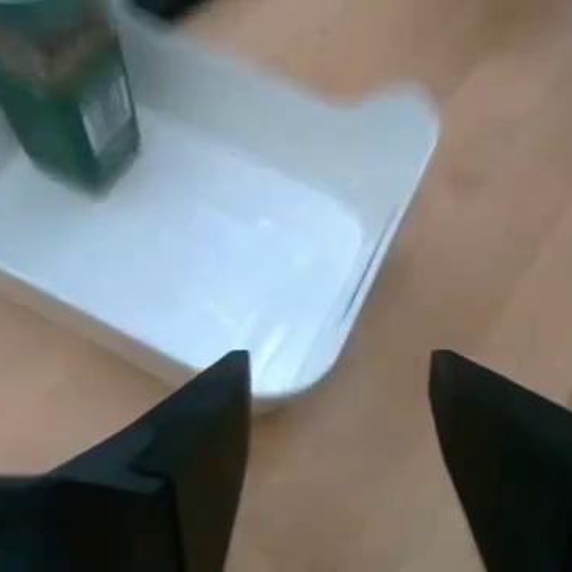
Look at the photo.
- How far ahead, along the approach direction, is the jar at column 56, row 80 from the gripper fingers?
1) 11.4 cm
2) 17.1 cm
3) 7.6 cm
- 1) 11.4 cm
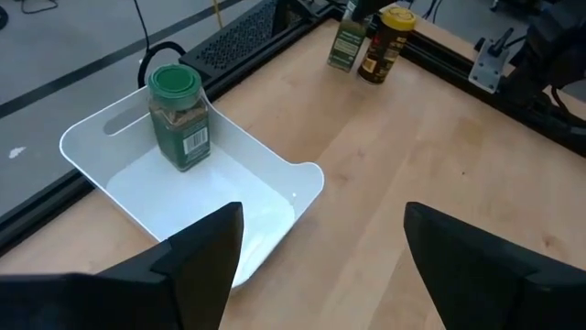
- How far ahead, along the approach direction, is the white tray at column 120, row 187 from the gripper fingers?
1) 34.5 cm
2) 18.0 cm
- 2) 18.0 cm
